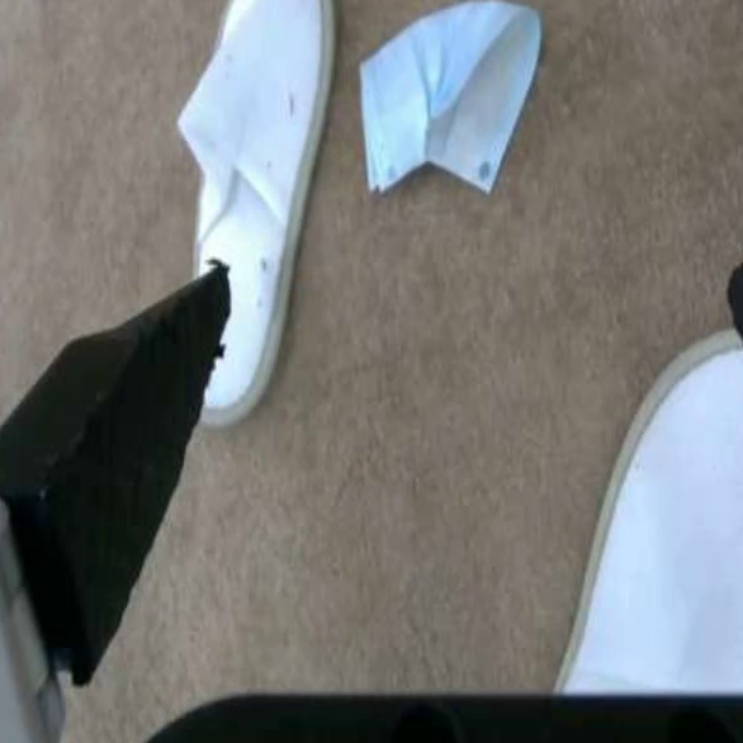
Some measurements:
What is the depth value of the folded pale blue paper?
a) 1.278 m
b) 0.368 m
c) 0.197 m
d) 0.686 m
=> b) 0.368 m
Would a ruler show the folded pale blue paper as wider than 0.2 m?
a) No
b) Yes
=> a) No
